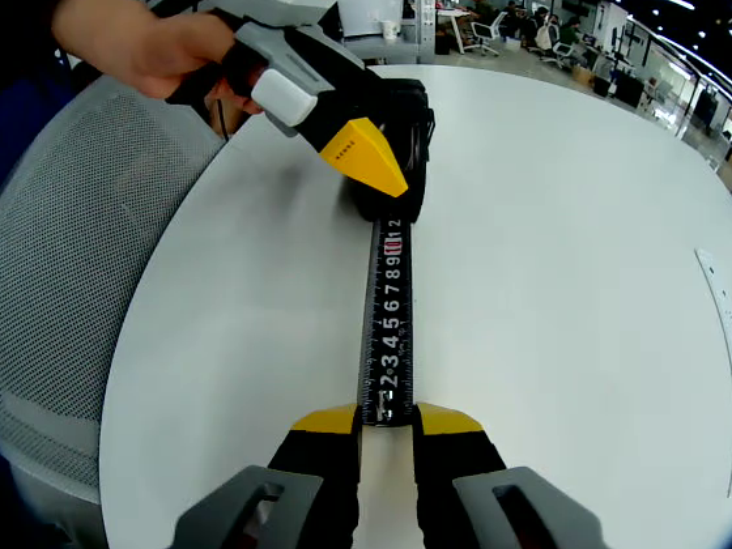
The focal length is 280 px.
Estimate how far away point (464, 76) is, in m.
0.367
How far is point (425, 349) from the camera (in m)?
0.139
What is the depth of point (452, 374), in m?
0.131
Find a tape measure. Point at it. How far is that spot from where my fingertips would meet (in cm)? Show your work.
Where the fingertips would meet: pixel (387, 401), depth ≈ 12.5 cm
Tape measure: pixel (387, 323), depth ≈ 12.9 cm
Forward = object depth - fingertip depth = 12.9 - 12.5 = 0.4 cm
Right of the fingertips ≈ 0.0 cm
Down from the fingertips ≈ -3.9 cm
Straight-line distance = √(forward² + right² + down²) = √(0.4² + 0.0² + (-3.9)²) = 3.9 cm
